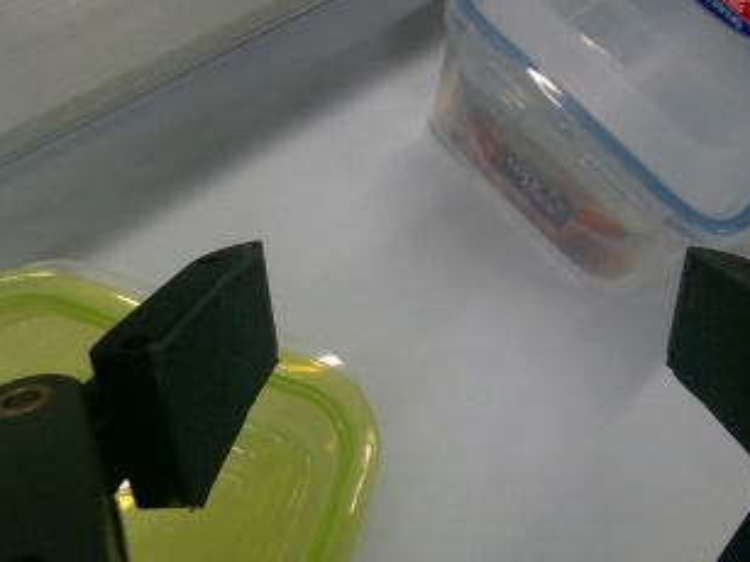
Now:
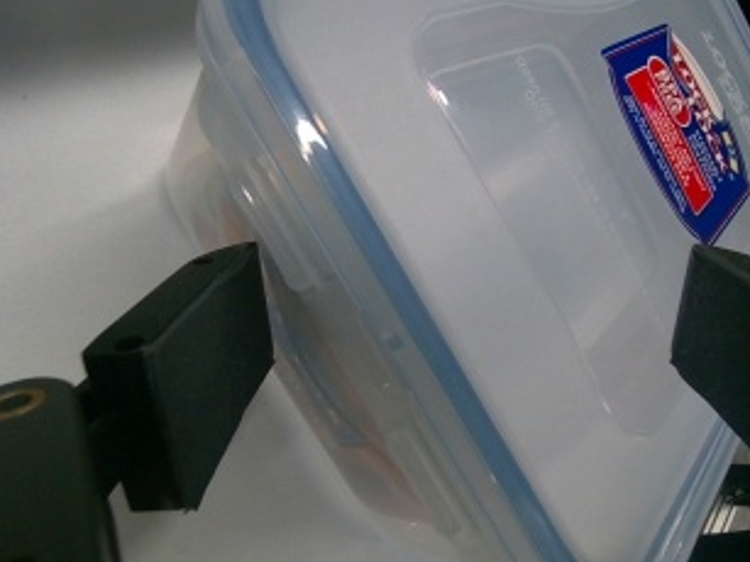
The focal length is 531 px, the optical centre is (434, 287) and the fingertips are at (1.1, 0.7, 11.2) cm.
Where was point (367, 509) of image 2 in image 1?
[587, 274]
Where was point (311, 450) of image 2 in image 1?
[543, 249]
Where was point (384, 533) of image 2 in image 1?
[602, 292]
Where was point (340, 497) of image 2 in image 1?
[569, 274]
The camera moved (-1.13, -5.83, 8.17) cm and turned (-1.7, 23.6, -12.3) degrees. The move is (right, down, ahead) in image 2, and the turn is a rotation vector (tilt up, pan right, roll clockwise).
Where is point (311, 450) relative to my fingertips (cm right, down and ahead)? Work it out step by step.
In image 1: (543, 249)
Lens distortion: small
With the camera's turn undone = (543, 249) rotated by (1.7, -23.6, 12.3) degrees = (330, 234)
Shift in y = 234 − 450 = -216 px
Pixels from centre = 234 − 287 = -53 px
Depth = (focal length × move down − pixels from centre × move ahead) / shift = (531 × (-5.83) − (-53) × 8.17) / (-216) = (-3095.73 − (-433.01)) / (-216) = -2662.72 / (-216) = 12.3 cm
Right of the camera = (x − centre x) × depth / focal length = (311 − 434) × 12.3 / 531 = -2.8 cm
Down from the camera = (y − centre y) × depth / focal length = (450 − 287) × 12.3 / 531 = 3.8 cm
Offset = (right, down, depth) − fingertips = (-2.8, 3.8, 12.3) − (1.1, 0.7, 11.2) = (-3.9, 3.1, 1.1) cm
Would the fingertips close on that exact spot? no
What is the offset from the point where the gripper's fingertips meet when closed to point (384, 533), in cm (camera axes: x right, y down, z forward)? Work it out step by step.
In image 1: (602, 292)
Lens distortion: small
With the camera's turn undone = (602, 292) rotated by (1.7, -23.6, 12.3) degrees = (376, 287)
Shift in y = 287 − 533 = -246 px
Pixels from centre = 287 − 287 = 0 px
Depth = (focal length × move down − pixels from centre × move ahead) / shift = (531 × (-5.83) − 0 × 8.17) / (-246) = (-3095.73 − 0) / (-246) = -3095.73 / (-246) = 12.6 cm
Right of the camera = (x − centre x) × depth / focal length = (384 − 434) × 12.6 / 531 = -1.2 cm
Down from the camera = (y − centre y) × depth / focal length = (533 − 287) × 12.6 / 531 = 5.8 cm
Offset = (right, down, depth) − fingertips = (-1.2, 5.8, 12.6) − (1.1, 0.7, 11.2) = (-2.3, 5.1, 1.4) cm
Would the fingertips close on that exact spot? no
